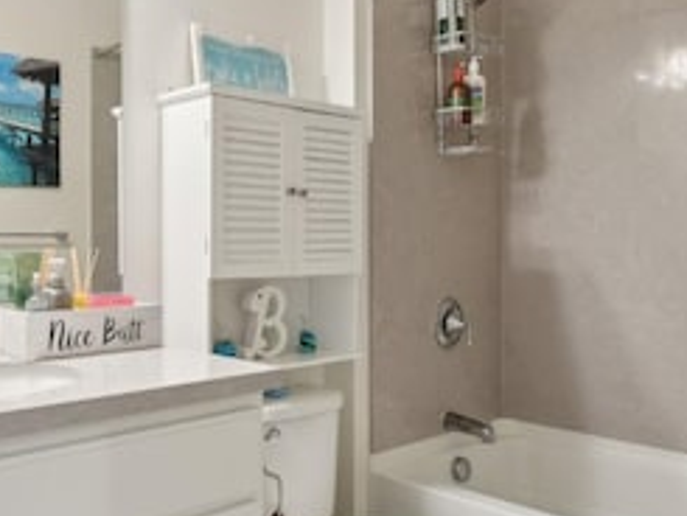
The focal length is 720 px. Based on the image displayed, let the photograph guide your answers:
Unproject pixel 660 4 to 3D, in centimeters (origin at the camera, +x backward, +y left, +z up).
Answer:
(-248, -96, 81)

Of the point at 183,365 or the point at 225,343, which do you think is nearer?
the point at 183,365

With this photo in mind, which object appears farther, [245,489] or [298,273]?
[298,273]

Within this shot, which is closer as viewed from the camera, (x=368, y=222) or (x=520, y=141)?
(x=368, y=222)

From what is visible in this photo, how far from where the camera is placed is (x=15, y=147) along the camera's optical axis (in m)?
1.51

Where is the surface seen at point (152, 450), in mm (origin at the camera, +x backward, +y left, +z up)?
(-1154, 325, -318)

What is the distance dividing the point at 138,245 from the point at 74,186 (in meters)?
0.22

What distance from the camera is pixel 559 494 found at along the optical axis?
2649 mm

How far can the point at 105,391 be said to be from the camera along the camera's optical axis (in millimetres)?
1093

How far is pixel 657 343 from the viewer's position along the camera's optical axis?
2.51 metres

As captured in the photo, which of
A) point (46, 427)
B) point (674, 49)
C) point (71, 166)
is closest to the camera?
point (46, 427)

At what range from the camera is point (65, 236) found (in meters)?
1.61

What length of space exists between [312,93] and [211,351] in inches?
35.9

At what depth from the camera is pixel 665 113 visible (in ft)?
8.15

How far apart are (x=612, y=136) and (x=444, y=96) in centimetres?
59

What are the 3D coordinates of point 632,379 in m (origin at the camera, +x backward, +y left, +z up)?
(-2.56, -0.89, -0.39)

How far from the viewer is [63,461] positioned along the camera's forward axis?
1.03 metres

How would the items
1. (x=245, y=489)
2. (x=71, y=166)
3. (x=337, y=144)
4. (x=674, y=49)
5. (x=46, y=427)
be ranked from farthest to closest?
(x=674, y=49) → (x=337, y=144) → (x=71, y=166) → (x=245, y=489) → (x=46, y=427)

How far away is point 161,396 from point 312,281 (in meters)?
1.05

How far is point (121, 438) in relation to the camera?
1109 mm

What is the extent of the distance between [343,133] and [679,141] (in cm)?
112

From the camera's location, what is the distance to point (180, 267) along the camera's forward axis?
171 cm

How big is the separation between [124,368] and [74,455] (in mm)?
304
